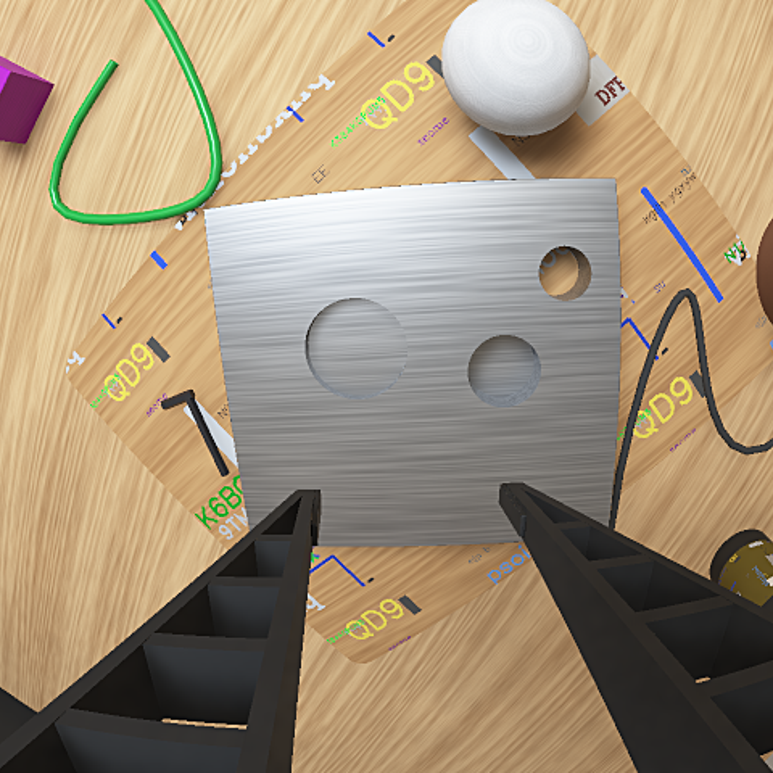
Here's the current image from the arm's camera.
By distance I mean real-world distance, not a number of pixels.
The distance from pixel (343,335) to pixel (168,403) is 11 cm.
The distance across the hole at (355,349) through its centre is 5 cm.
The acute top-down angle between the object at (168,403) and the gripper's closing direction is 69 deg.
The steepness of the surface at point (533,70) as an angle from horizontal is 22 deg.
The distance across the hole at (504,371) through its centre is 4 cm.
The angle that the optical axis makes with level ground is 74 deg.
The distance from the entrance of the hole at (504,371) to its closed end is 2 cm.
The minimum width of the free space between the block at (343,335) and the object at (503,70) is 2 cm.
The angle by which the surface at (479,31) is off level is 36 deg.
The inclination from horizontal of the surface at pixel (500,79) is 36 deg.
